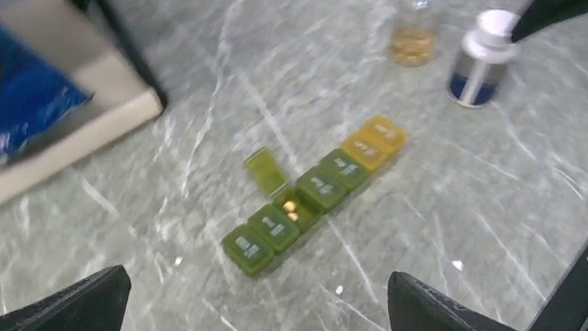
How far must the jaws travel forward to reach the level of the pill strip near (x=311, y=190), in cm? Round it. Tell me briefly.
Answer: 20 cm ahead.
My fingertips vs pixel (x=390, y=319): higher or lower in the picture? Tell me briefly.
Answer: In the picture, the fingertips appear higher than pixel (x=390, y=319).
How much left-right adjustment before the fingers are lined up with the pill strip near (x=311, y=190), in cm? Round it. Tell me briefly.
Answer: 4 cm to the right, approximately.
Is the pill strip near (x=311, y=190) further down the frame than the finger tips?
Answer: No.
